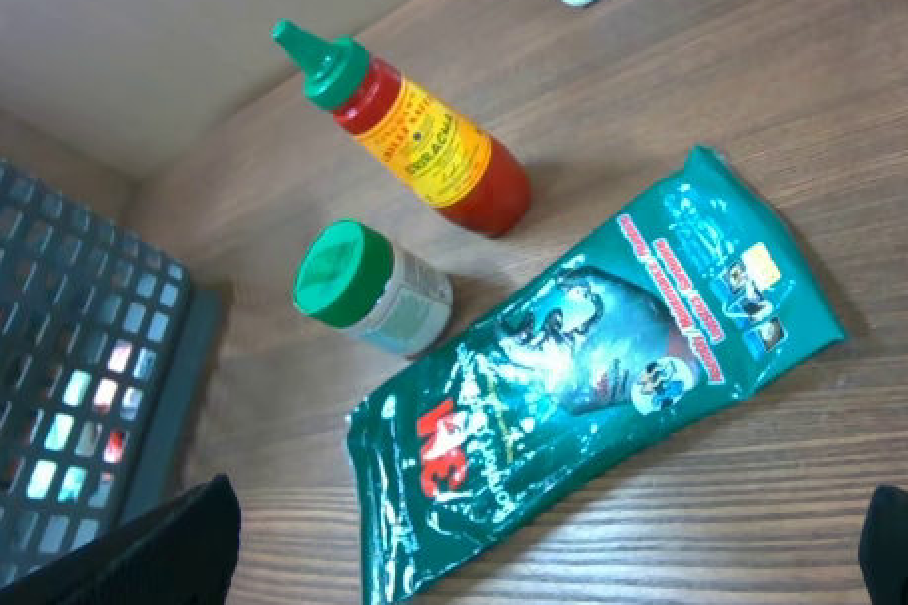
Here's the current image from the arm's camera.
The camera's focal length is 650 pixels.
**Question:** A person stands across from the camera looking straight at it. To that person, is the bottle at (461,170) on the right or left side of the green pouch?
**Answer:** right

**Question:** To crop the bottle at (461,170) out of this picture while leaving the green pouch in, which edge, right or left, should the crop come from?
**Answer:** left

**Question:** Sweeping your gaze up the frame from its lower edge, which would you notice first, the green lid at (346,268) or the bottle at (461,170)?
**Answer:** the green lid

